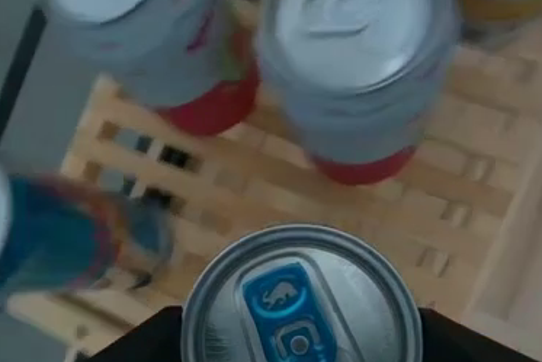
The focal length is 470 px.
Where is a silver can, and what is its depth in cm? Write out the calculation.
Pixel: (355, 42)
Edges: (273, 85), (441, 85)
Span in the image = 441 - 273 = 168 px
Real span: about 5.5 cm
Depth = focal length * real span / span in the image = 470 * 5.5 / 168 = 15.4 cm
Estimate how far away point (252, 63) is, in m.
0.243
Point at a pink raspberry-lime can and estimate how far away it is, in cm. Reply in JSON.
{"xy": [162, 35], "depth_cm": 17.0}
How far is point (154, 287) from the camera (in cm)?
28.4
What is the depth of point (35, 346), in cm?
145.3
